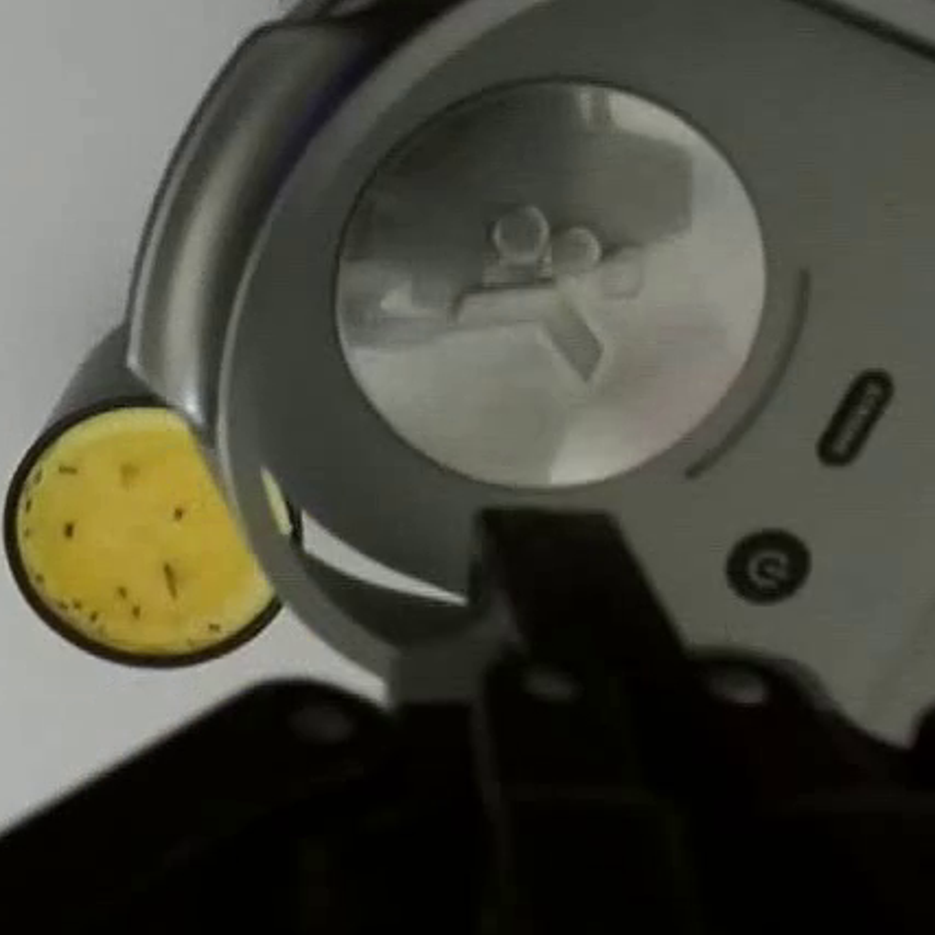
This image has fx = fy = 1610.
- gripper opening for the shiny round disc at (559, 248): 2.4 in.
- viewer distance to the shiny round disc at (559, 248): 8.9 in.
